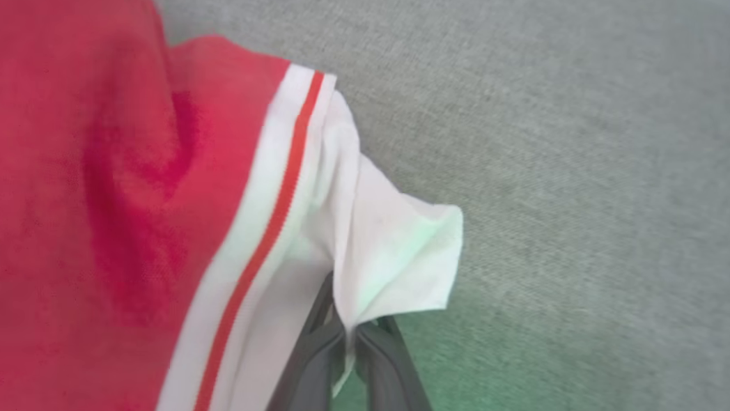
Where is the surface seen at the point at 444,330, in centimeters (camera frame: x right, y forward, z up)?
(2.2, 9.8, -3.5)

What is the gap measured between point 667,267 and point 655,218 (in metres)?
0.02

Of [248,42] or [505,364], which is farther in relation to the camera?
[248,42]

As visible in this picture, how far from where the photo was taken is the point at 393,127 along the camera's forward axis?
120 mm

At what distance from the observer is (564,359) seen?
9.7 centimetres

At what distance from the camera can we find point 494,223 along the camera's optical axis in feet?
0.36

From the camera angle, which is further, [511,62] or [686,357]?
[511,62]

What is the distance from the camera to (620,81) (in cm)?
13.8

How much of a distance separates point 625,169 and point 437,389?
0.320 feet

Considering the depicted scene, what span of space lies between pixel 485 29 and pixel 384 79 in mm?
50

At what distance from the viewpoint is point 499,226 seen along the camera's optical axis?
0.11 metres

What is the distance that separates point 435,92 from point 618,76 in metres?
0.07

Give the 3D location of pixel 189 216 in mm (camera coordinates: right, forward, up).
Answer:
(-47, 90, -3)

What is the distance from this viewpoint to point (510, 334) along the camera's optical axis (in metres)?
0.10

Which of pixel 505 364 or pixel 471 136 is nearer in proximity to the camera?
pixel 505 364

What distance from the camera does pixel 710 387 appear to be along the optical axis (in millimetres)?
98

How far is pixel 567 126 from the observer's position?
126 millimetres
